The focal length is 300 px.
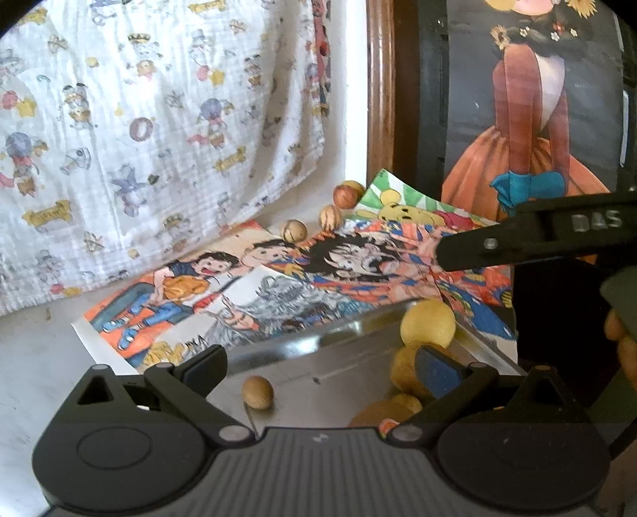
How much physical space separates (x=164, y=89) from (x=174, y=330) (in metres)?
0.335

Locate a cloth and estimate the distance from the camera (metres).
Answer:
(139, 131), 0.313 metres

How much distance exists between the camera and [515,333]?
0.310 m

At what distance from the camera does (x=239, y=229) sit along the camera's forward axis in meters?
0.562

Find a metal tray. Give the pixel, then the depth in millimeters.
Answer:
[342, 350], 297 millimeters

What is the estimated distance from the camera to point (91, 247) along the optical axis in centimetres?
31.1

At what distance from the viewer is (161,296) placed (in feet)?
1.264

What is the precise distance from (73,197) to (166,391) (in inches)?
14.29

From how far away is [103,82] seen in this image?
0.794 feet

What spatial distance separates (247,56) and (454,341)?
21.14 inches

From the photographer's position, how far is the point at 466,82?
68.5 cm

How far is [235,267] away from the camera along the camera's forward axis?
1.559 ft

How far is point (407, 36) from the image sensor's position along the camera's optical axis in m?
0.645

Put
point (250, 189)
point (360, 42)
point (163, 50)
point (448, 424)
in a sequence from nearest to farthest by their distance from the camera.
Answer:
point (448, 424) → point (163, 50) → point (250, 189) → point (360, 42)

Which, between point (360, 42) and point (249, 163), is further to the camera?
point (360, 42)

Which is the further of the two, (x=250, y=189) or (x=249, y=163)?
(x=250, y=189)

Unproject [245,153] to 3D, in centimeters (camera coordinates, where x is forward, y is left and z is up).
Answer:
(47.8, 13.3, 21.6)

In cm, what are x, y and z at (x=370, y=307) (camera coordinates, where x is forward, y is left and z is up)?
(37.3, -6.3, -4.0)

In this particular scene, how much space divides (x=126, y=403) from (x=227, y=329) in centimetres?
27.9
